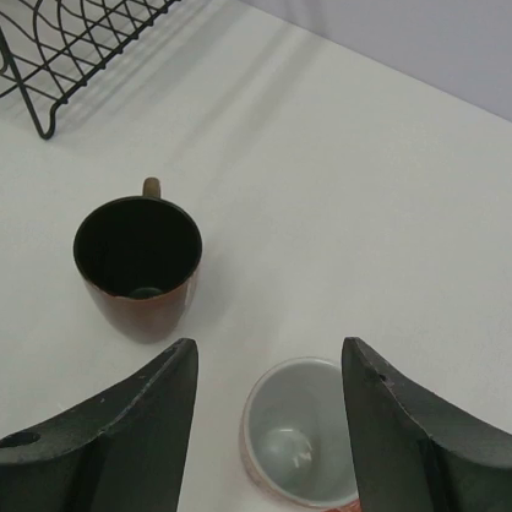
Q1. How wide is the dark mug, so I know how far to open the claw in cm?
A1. 6.6 cm.

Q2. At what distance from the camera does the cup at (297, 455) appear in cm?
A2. 29.4 cm.

